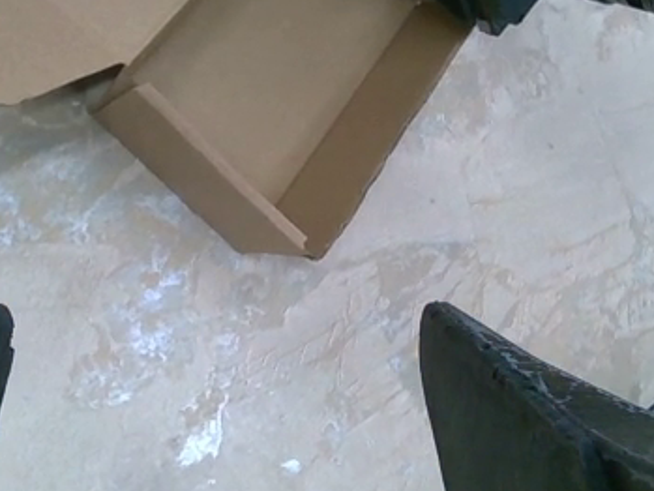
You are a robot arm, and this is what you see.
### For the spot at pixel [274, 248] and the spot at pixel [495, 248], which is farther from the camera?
The spot at pixel [495, 248], I'd say.

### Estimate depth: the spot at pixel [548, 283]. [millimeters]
450 millimeters.

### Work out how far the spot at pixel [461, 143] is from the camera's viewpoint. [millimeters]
Roughly 415 millimeters.

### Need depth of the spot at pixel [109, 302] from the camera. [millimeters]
292 millimeters from the camera.

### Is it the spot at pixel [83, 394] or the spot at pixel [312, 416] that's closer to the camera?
The spot at pixel [83, 394] is in front.

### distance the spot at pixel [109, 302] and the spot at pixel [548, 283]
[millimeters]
approx 270 millimeters

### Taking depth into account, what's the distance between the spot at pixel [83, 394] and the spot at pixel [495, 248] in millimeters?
That's roughly 245 millimeters.

